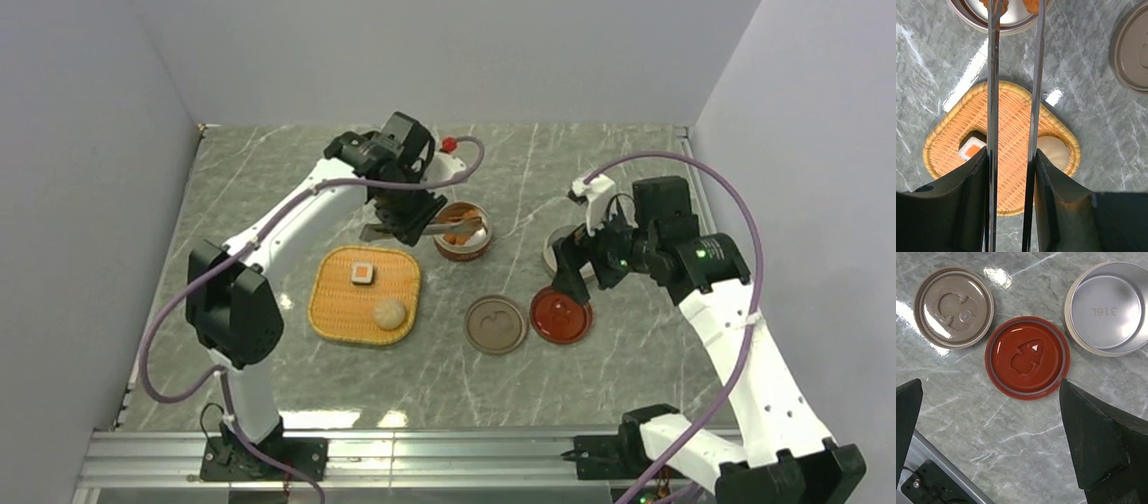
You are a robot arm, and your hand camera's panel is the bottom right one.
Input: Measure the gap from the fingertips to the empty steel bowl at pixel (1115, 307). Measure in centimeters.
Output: 25.7 centimetres
